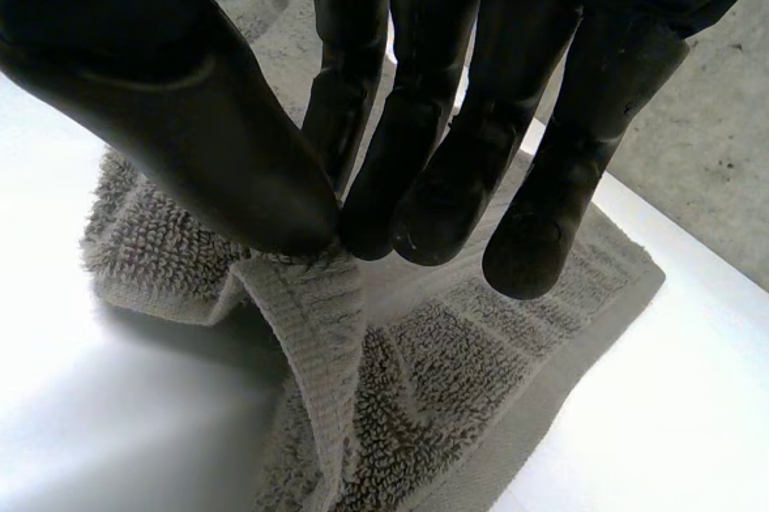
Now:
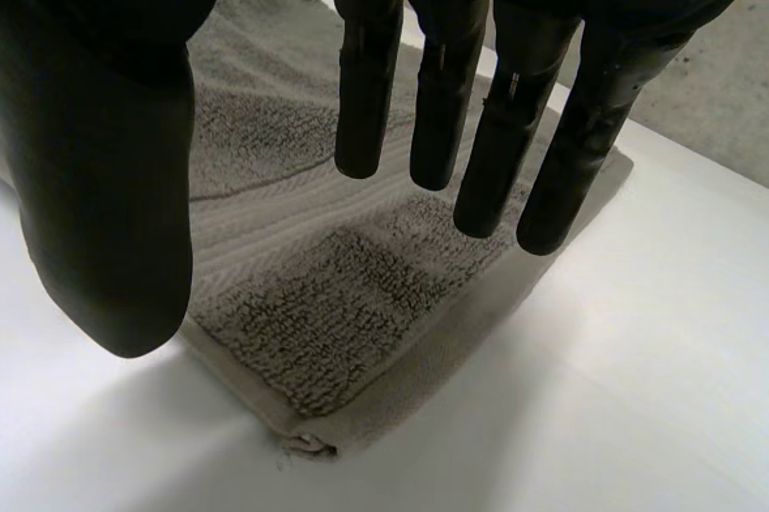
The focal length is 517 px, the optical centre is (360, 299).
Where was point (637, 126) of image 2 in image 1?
[668, 222]
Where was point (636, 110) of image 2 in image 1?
[670, 205]
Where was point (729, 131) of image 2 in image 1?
[763, 246]
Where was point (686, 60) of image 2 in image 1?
[729, 166]
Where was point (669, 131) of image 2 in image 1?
[700, 233]
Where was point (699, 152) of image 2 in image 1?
[728, 261]
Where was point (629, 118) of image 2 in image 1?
[662, 212]
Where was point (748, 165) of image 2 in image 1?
out of view
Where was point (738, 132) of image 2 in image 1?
out of view
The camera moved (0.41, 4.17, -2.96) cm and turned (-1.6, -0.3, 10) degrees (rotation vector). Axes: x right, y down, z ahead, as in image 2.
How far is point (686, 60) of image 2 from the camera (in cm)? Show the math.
Match in image 1: (729, 166)
Lens distortion: small
Without the rotation = (729, 166) rotated by (1.6, 0.3, -10) degrees = (706, 87)
Parallax in y = 87 - 60 = 27 px
Pixels from centre = 87 - 299 = -212 px
Depth = (focal length * move down - pixels from centre * move ahead) / parallax = (517 * 4.17 - (-212) * (-2.96)) / 27 = (2155.89 - 627.52) / 27 = 1528.37 / 27 = 56.6 cm
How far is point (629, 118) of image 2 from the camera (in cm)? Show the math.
Match in image 1: (662, 212)
Lens distortion: small
Without the rotation = (662, 212) rotated by (1.6, 0.3, -10) degrees = (646, 145)
Parallax in y = 145 - 118 = 27 px
Pixels from centre = 145 - 299 = -154 px
Depth = (focal length * move down - pixels from centre * move ahead) / parallax = (517 * 4.17 - (-154) * (-2.96)) / 27 = (2155.89 - 455.84) / 27 = 1700.05 / 27 = 63.0 cm
